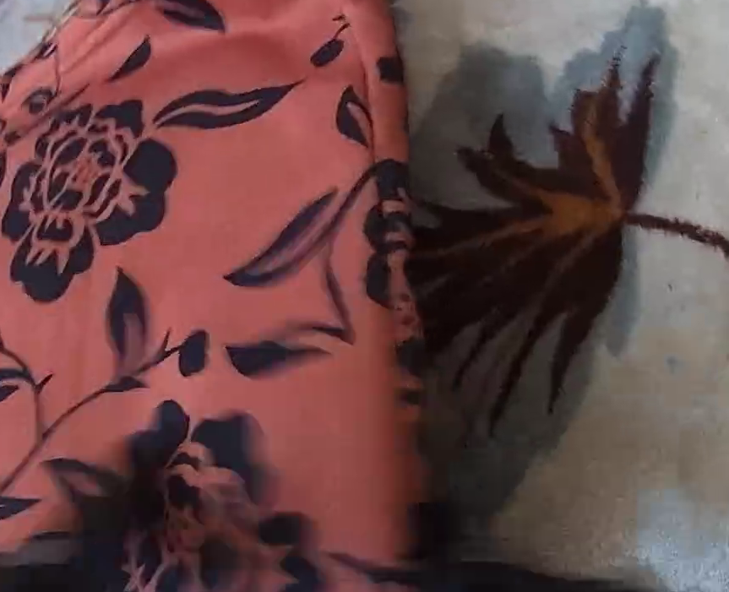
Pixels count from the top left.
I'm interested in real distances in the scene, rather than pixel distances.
Measured point to point, the point at (668, 515) and the point at (497, 199) are 10 cm apart.
Measured from the camera, the closer of the point at (581, 40) and the point at (611, 444) is the point at (611, 444).
Seen from the camera, the point at (668, 515) lies at a depth of 11 cm.
Straight-line distance, the point at (684, 291) to the point at (614, 391): 3 cm.
Going straight from the point at (611, 444) to the point at (600, 577) covers 3 cm.
